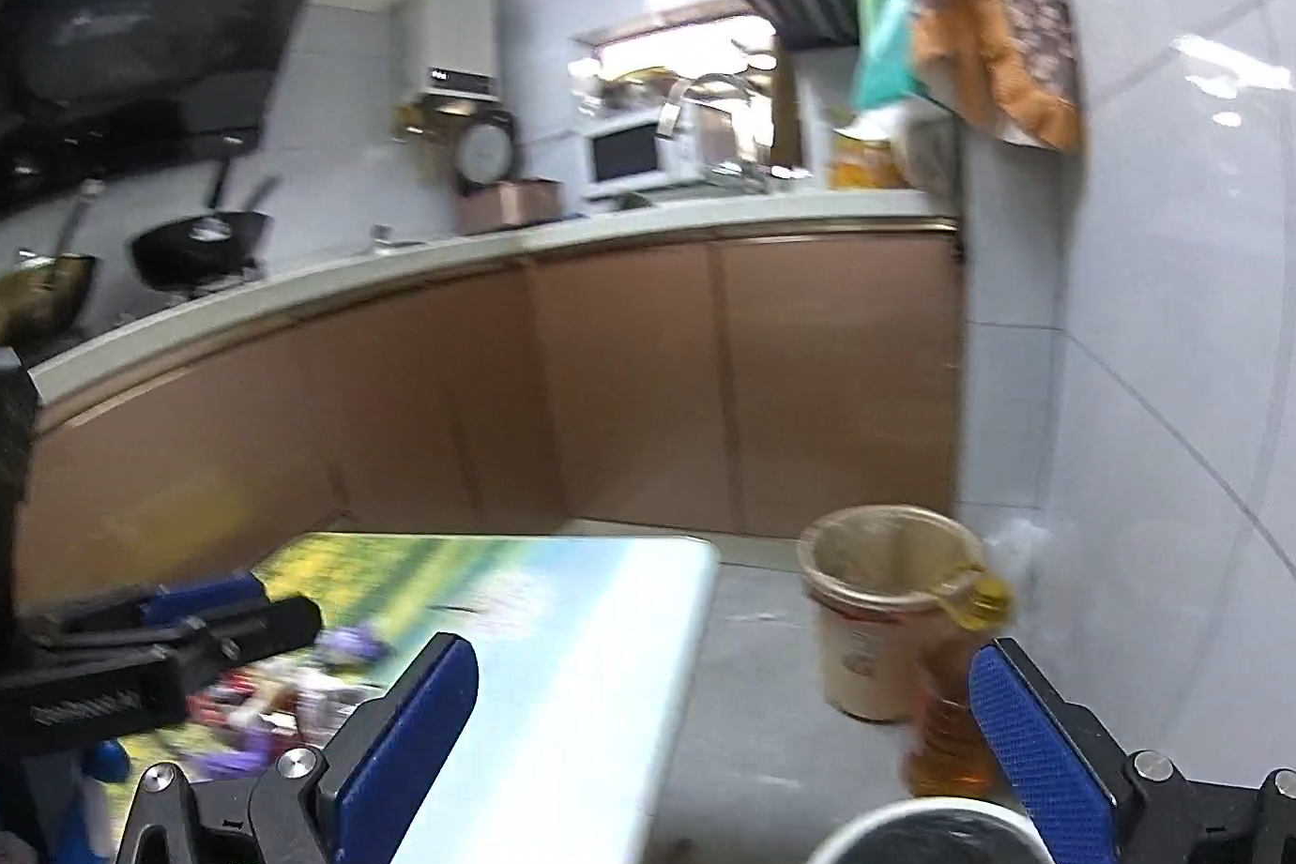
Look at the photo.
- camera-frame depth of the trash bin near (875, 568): 37.8 inches
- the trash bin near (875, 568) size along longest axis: 13.9 inches
